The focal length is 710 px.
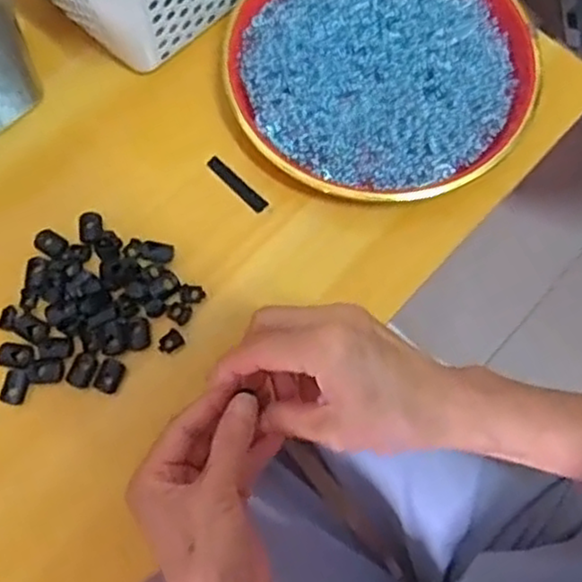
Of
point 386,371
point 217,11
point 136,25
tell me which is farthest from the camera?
point 217,11

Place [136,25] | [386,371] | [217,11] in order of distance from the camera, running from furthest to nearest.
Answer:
[217,11] → [136,25] → [386,371]

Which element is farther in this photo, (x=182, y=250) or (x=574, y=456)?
(x=182, y=250)

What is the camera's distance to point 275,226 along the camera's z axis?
1.573ft

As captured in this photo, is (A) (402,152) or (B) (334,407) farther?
(A) (402,152)

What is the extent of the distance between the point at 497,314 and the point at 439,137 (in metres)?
0.558

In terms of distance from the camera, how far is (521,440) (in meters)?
0.362

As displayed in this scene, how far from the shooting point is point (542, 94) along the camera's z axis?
483mm

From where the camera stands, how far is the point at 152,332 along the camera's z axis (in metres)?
0.459

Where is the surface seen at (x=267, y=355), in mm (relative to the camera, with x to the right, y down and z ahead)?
(-12, 32, 370)

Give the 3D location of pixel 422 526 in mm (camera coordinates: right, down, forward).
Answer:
(90, 159, 496)

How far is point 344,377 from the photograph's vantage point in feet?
1.164

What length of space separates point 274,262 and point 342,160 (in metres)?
0.083

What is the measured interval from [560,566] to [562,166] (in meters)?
0.683

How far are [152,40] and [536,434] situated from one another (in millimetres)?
349

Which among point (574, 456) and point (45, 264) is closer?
point (574, 456)

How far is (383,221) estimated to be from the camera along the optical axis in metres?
0.481

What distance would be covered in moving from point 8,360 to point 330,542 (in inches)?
9.45

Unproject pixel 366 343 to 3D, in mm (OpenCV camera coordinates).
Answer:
(38, 26, 354)

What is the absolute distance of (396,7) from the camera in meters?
0.493

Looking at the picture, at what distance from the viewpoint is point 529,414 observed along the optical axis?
365 millimetres

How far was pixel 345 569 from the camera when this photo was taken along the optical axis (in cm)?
49.3

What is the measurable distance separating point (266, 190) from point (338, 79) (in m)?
0.093
